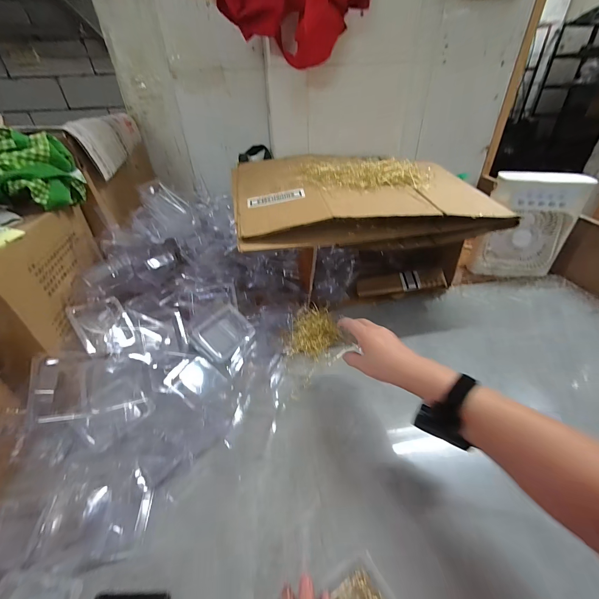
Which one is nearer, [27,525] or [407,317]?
[27,525]

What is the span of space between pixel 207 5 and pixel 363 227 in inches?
25.80

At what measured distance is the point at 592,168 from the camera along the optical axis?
142.9 centimetres

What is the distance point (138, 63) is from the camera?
2.400ft

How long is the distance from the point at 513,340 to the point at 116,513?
2.409 feet

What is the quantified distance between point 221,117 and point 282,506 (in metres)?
0.908

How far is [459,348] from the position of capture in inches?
22.43

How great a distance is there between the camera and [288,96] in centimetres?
72.5

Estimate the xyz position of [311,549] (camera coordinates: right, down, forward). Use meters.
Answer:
(0.013, 0.288, 0.341)

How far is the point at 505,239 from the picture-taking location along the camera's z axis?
0.803 meters

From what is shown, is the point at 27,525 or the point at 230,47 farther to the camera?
the point at 230,47

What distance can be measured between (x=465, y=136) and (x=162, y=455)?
1.191 m

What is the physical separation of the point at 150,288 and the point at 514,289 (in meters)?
0.878

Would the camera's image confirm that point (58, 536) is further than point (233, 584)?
Yes

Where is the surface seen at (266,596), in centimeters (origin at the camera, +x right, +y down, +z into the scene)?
(-3.5, 31.3, 31.2)

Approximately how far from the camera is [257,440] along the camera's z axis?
44.1 cm

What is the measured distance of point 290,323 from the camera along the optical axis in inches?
22.40

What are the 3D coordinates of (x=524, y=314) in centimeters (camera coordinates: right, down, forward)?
(51.7, 3.5, 67.9)

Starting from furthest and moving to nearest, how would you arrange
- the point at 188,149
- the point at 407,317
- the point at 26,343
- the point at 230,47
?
1. the point at 188,149
2. the point at 230,47
3. the point at 407,317
4. the point at 26,343

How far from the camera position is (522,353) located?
579mm

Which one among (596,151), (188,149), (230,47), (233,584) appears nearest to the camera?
(233,584)

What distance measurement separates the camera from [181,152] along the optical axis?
0.860 meters

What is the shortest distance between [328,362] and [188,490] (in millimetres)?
290
